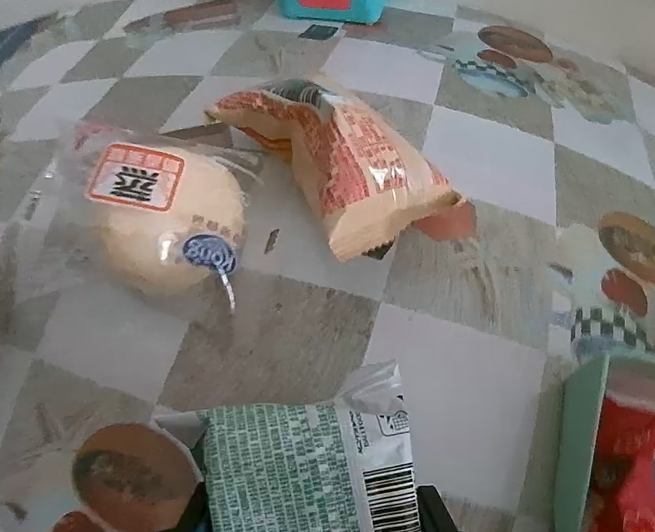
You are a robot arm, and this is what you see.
Measured from the camera, point <573, 162> is 8.1 in away.
The photo places point <387, 6> at a depth of 11.5 in.
The photo places the crinkled green pouch at pixel <304, 510> at a depth of 3.4 in.
The estimated distance from point <264, 355> to the crinkled green pouch at pixel <304, 510> is 2.8 in.
Along the camera's viewing axis, point <404, 185> is 6.0 in out.
